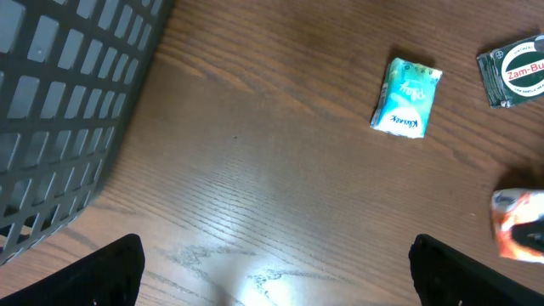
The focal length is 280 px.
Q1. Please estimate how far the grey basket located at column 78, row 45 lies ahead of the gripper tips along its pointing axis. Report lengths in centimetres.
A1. Around 12.4 centimetres forward.

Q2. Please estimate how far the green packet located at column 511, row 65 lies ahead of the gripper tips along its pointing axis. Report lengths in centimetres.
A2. Around 22.7 centimetres forward.

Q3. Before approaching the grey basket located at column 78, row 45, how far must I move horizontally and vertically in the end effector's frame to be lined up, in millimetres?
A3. To line the gripper up with the grey basket located at column 78, row 45 in its own frame, it should move 130 millimetres to the left and 57 millimetres up.

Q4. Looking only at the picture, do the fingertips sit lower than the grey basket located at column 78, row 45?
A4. Yes.

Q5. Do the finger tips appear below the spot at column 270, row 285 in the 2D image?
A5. No.

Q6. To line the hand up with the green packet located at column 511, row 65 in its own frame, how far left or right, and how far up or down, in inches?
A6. You'd move 9.7 inches to the right and 1.2 inches up.

